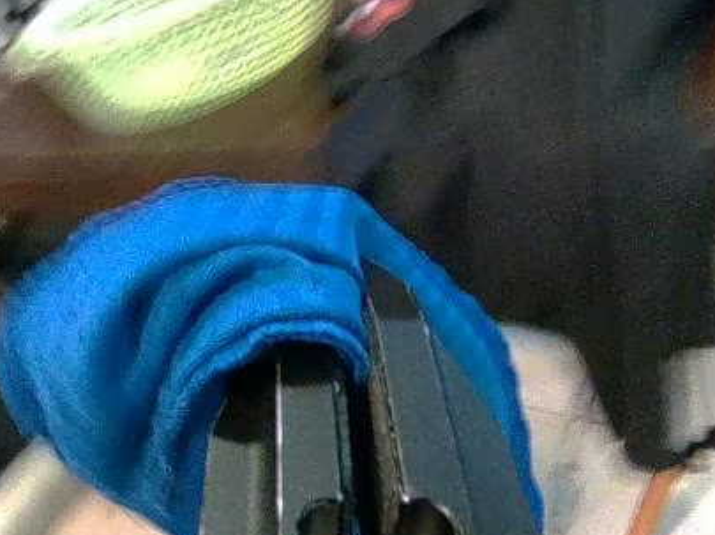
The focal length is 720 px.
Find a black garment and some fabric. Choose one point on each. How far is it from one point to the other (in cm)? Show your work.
Black garment: at (512, 128), depth ≈ 35.4 cm
Fabric: at (120, 339), depth ≈ 9.2 cm
Gap across the image ≈ 14.4 cm
Depth gap = 35.4 - 9.2 = 26.2 cm
Total distance = √(gap across the image² + depth gap²) = √(14.4² + 26.2²) = 29.9 cm
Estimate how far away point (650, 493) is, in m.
0.85
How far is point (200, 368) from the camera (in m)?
0.08
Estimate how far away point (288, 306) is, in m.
0.08
